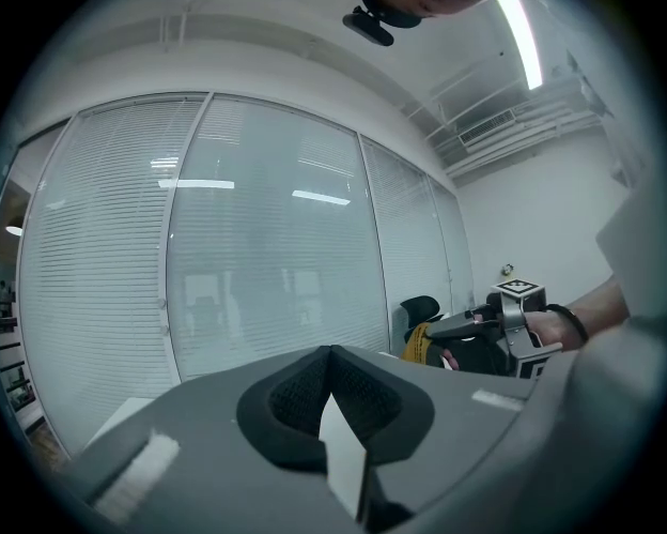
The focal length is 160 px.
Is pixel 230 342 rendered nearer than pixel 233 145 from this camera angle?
Yes

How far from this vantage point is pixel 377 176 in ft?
3.556

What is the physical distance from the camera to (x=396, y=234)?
107.9 cm

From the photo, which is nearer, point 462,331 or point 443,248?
point 462,331

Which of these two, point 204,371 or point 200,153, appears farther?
point 200,153

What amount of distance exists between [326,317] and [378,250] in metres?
0.513

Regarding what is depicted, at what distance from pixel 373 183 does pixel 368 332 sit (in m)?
0.970

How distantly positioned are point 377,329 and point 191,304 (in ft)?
2.945

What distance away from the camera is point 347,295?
802 mm

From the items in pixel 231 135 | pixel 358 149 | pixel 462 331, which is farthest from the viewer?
pixel 358 149

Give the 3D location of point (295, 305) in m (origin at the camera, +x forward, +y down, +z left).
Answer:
(0.656, 0.162, 0.159)

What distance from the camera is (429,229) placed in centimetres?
138.6

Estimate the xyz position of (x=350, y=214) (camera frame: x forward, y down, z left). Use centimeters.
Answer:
(88.1, -29.6, -9.4)

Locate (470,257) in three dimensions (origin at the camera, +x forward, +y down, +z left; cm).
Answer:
(214.0, -15.3, -221.1)

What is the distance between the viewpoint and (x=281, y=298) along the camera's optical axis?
0.630m

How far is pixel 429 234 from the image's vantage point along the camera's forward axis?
137.1cm

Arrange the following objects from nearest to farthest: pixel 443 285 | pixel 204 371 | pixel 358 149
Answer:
pixel 204 371, pixel 358 149, pixel 443 285

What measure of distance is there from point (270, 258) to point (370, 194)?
76.5cm

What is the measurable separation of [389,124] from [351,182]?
127.9cm

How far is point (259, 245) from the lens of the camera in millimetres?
609

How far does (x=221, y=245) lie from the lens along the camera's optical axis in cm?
53.3

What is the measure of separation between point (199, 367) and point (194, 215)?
1.854 feet

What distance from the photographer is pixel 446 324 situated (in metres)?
0.198
